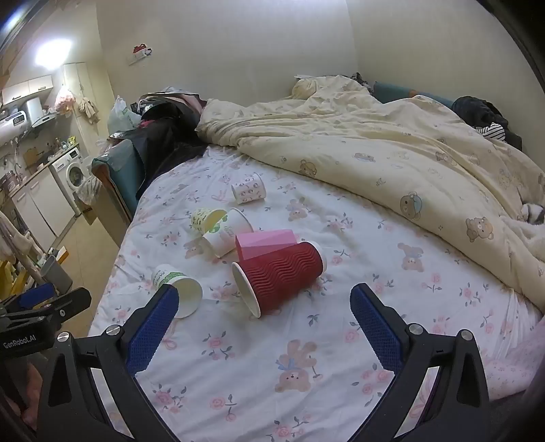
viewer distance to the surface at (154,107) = 958 mm
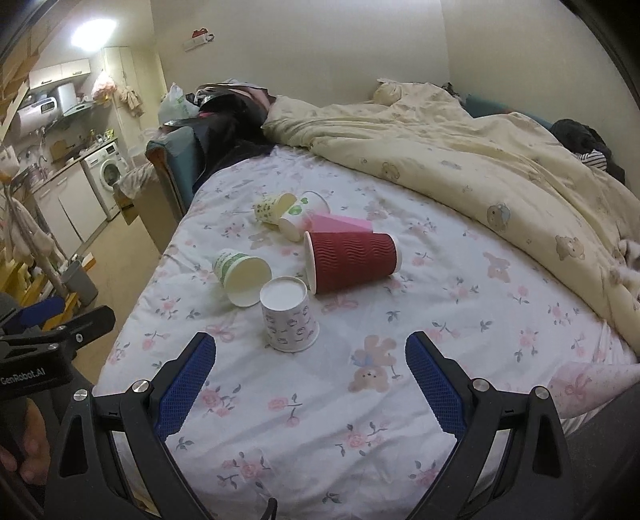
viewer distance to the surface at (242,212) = 547 mm
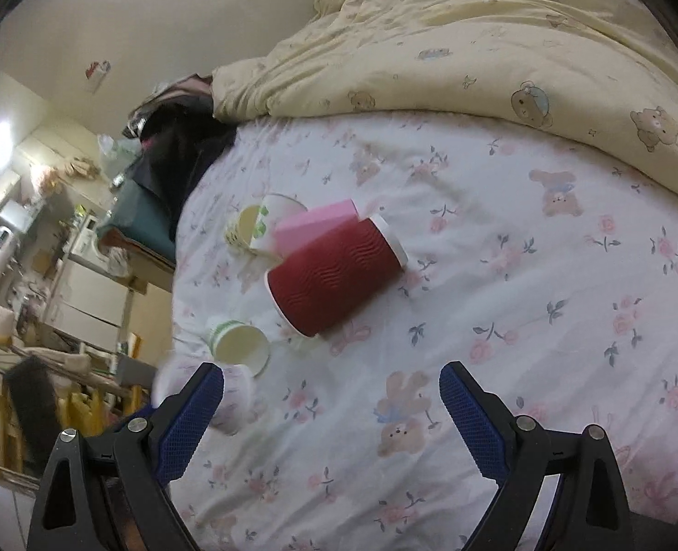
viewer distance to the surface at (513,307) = 209 mm
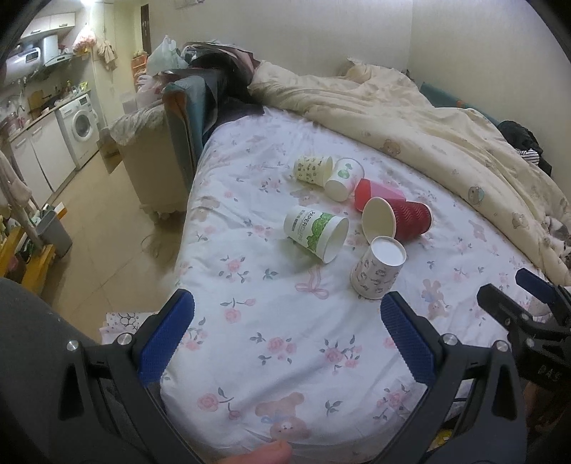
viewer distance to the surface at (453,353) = 53 mm
